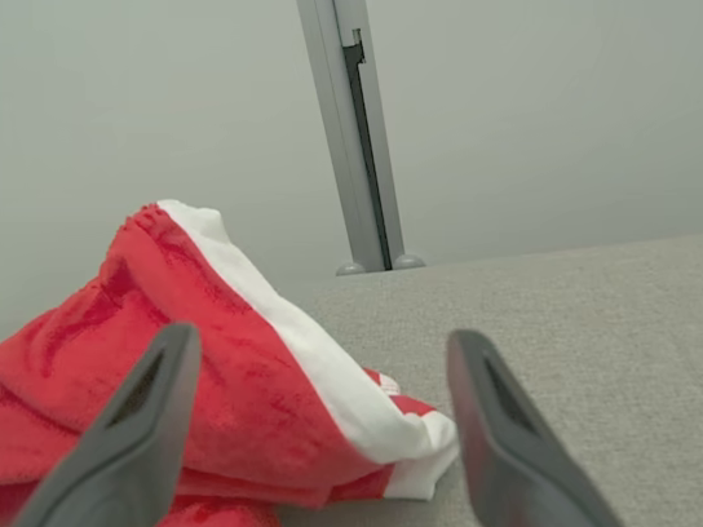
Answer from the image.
**Question:** Assess if point [587, 359] is at a larger distance from the camera than point [133, 165]. (yes/no)
**Answer:** no

**Question:** Distance of point [224, 320] relative to point [193, 492]? Roughly is fine. Spell it out.
**Answer:** six centimetres

**Question:** What is the depth value of point [556, 494]? Roughly is fine. Spell it out.
**Answer:** seven centimetres

**Question:** Let me check the distance from point [365, 18] to point [672, 184]. Roughly is fine. Spell it out.
**Answer:** thirty-six centimetres

**Question:** Say the depth of point [193, 492]. Roughly is fine. Spell it out.
**Answer:** twenty centimetres

